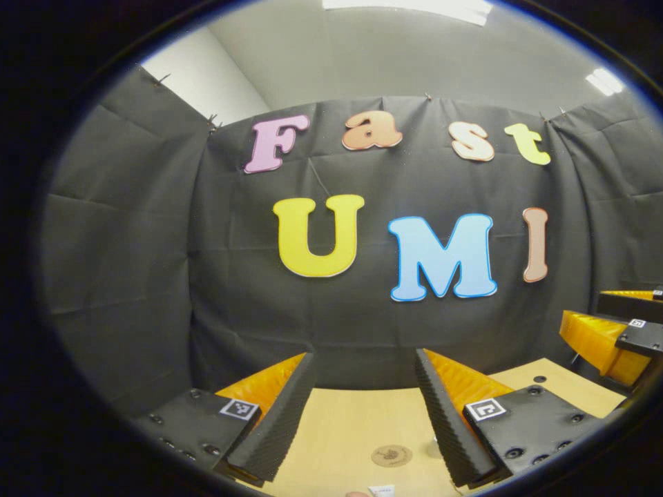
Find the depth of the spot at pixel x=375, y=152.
The spot at pixel x=375, y=152 sits about 75.9 centimetres away.

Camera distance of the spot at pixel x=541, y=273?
I'd say 55.7 centimetres.

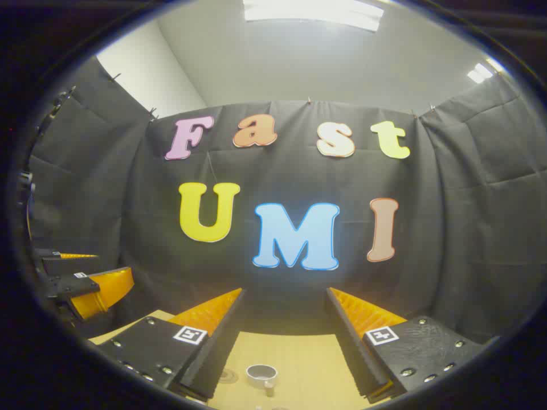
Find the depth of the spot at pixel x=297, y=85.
The spot at pixel x=297, y=85 sits about 216.3 centimetres away.

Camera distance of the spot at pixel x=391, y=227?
I'd say 70.5 centimetres.

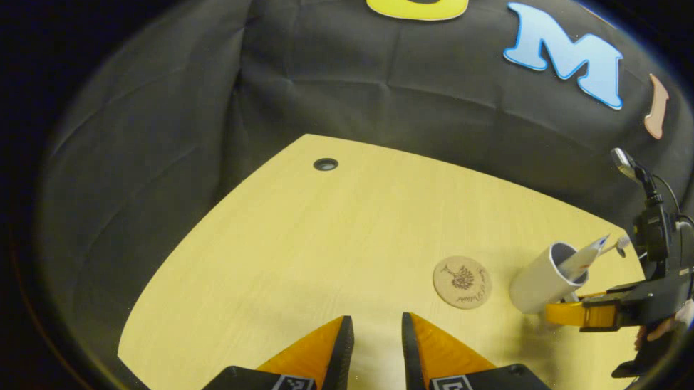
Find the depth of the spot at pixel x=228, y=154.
The spot at pixel x=228, y=154 sits about 89.4 centimetres away.

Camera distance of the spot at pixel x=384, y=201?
I'd say 42.7 centimetres.

